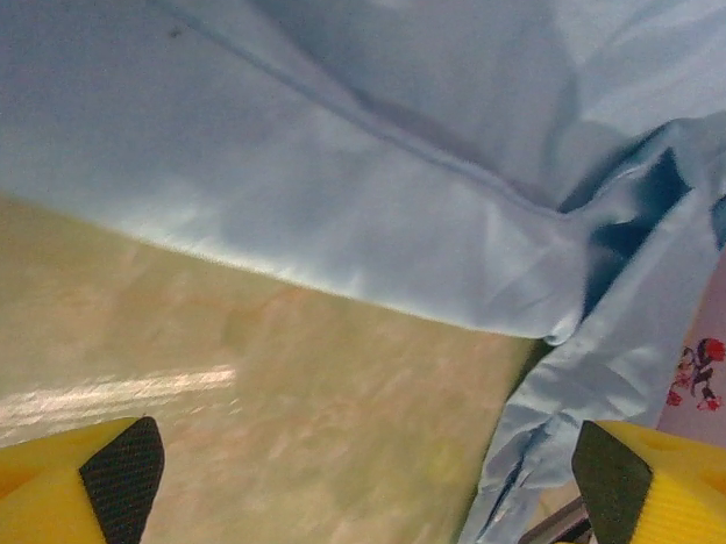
Operator: In the actual world, the spot at pixel 219,231 is how far from the spot at pixel 505,228, in m?
Robot: It comes to 0.147 metres.
Operator: For the spot at pixel 219,231 and the spot at pixel 200,525, which is farther from the camera?
Robot: Probably the spot at pixel 200,525.
Operator: Compute the depth of the spot at pixel 255,106 in camera coordinates. In m, please.
Robot: 0.130 metres.
Operator: From this vantage point, how far off is the spot at pixel 505,228, in m?
Robot: The camera is 0.229 metres from the spot at pixel 505,228.
Operator: Determine the distance from the spot at pixel 255,106 to the spot at pixel 661,401. In m, please.
Robot: That's roughly 0.424 metres.
